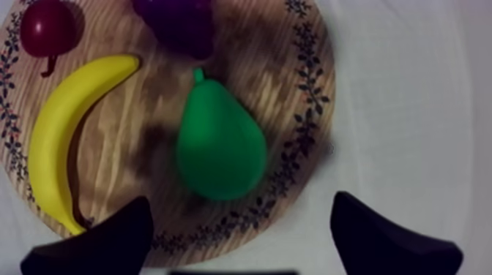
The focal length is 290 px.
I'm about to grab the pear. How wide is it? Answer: Something like 5.9 cm.
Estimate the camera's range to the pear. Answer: That's 17.1 cm.
